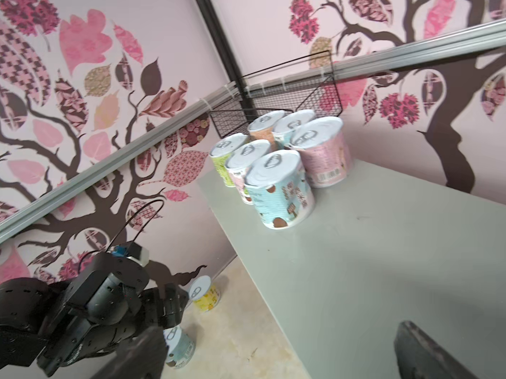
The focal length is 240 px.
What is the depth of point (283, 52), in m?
0.630
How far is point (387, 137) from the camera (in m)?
0.586
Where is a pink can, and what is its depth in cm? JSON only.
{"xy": [319, 143], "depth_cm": 29.5}
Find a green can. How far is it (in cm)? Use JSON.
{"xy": [230, 143], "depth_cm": 43.0}
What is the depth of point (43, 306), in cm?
28.3
